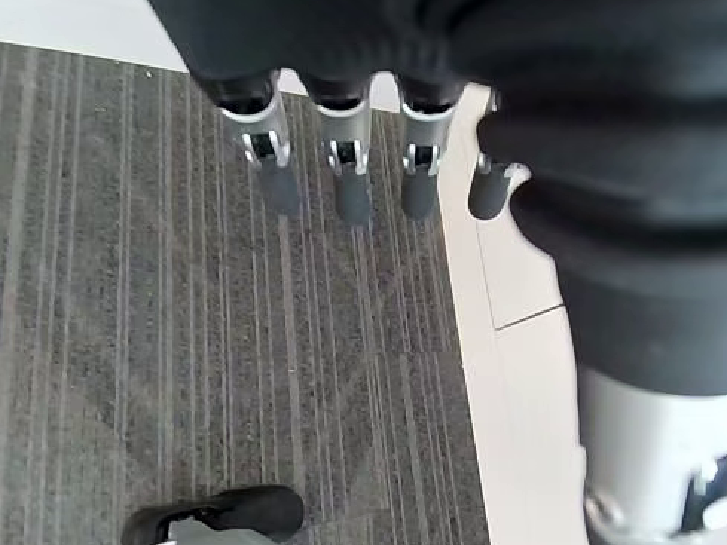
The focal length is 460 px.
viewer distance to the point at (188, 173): 0.668 m
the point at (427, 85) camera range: 0.115 m
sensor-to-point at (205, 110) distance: 0.709 m
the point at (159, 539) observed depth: 0.482 m
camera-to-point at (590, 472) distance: 0.058 m
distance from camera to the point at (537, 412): 0.518 m
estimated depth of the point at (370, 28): 0.064 m
